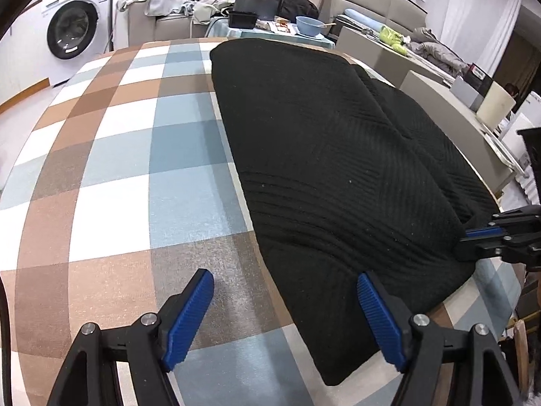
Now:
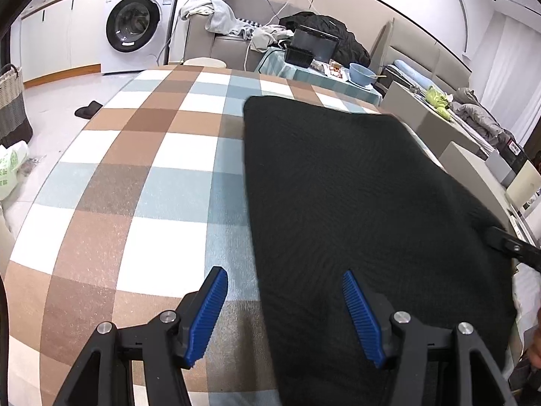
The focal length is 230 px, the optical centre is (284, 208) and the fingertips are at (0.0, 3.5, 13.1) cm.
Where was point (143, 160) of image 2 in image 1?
[87, 136]
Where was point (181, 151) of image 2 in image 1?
[122, 119]
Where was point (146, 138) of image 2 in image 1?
[89, 117]
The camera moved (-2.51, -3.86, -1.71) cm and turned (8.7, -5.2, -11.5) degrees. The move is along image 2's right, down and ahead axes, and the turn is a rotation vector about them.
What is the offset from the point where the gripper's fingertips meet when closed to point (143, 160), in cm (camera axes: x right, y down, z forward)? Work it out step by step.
Same point in image 1: (87, 136)
Lens distortion: too large to triangulate
Estimated depth ~ 23.6 cm
Right of the camera ~ -17.0 cm
Down from the camera ~ -5.8 cm
Offset = (right, down, depth) - fingertips = (-17.0, -5.8, 23.6) - (0.0, 3.5, 13.1) = (-17.0, -9.3, 10.5) cm
Between the fingers? no
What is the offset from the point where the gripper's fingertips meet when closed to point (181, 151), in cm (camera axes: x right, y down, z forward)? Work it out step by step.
Same point in image 1: (122, 119)
Lens distortion: too large to triangulate
Estimated depth ~ 26.2 cm
Right of the camera ~ -13.0 cm
Down from the camera ~ -7.2 cm
Offset = (right, down, depth) - fingertips = (-13.0, -7.2, 26.2) - (0.0, 3.5, 13.1) = (-13.0, -10.7, 13.1) cm
Between the fingers? no
